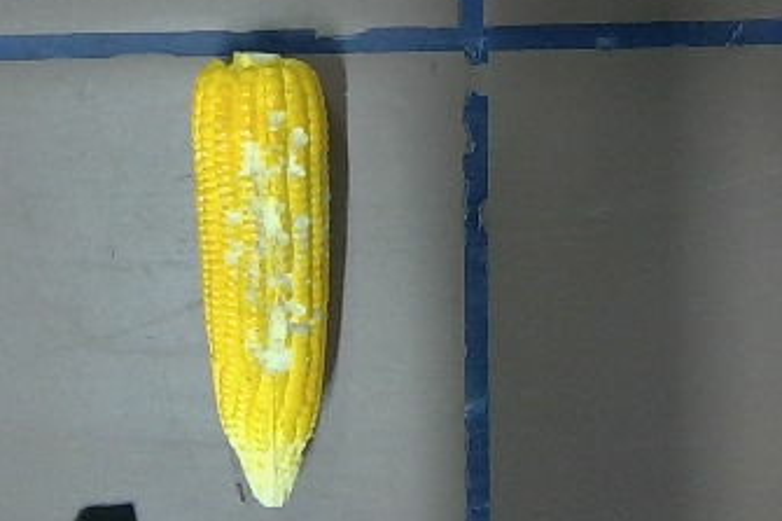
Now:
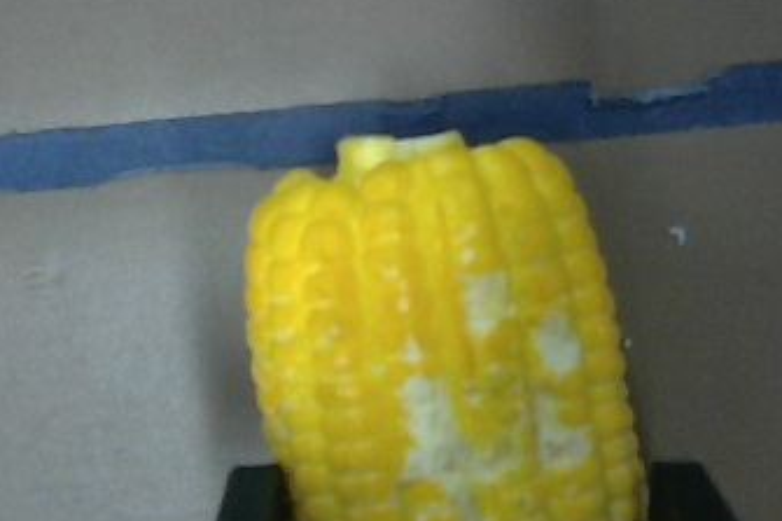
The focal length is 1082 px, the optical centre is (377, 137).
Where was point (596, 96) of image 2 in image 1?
[318, 35]
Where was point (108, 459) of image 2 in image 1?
[110, 169]
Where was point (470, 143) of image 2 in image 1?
[264, 52]
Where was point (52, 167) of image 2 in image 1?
[89, 48]
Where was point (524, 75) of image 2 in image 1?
[288, 25]
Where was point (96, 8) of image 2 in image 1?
out of view
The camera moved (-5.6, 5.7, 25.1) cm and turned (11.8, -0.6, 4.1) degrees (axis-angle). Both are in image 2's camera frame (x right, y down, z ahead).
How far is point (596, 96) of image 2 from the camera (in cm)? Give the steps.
Match in image 1: (318, 35)
Lens distortion: small
Corrected for the turn = (318, 35) rotated by (-11.8, 0.6, -4.1) degrees = (330, 263)
Parallax in x = 330 − 596 = -266 px
Pixels from centre = 330 − 377 = -47 px
Depth = (focal length × move right − pixels from centre × move ahead) ÷ parallax = (1082 × (-5.6) − (-47) × 25.1) ÷ (-266) = (-6059.2 − (-1179.7)) ÷ (-266) = -4879.5 ÷ (-266) = 18.3 cm
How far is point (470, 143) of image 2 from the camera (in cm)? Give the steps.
Match in image 1: (264, 52)
Lens distortion: small
Corrected for the turn = (264, 52) rotated by (-11.8, 0.6, -4.1) degrees = (277, 284)
Parallax in x = 277 − 470 = -193 px
Pixels from centre = 277 − 377 = -100 px
Depth = (focal length × move right − pixels from centre × move ahead) ÷ parallax = (1082 × (-5.6) − (-100) × 25.1) ÷ (-193) = (-6059.2 − (-2510)) ÷ (-193) = -3549.2 ÷ (-193) = 18.4 cm
